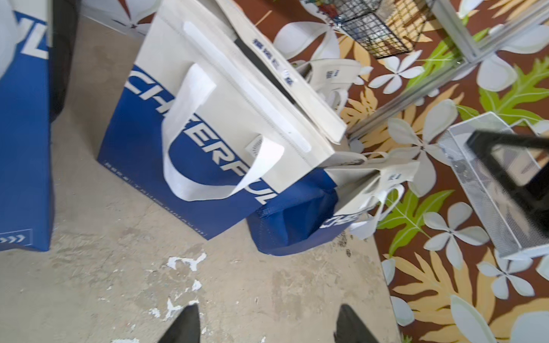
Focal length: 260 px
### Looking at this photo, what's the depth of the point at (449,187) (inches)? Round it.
Roughly 27 in from the viewpoint.

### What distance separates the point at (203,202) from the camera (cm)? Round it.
Approximately 34 cm.

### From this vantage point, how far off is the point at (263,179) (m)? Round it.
About 0.29 m.

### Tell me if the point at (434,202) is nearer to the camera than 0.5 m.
No.

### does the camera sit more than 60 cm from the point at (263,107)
No.

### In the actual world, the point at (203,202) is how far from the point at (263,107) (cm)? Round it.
16 cm

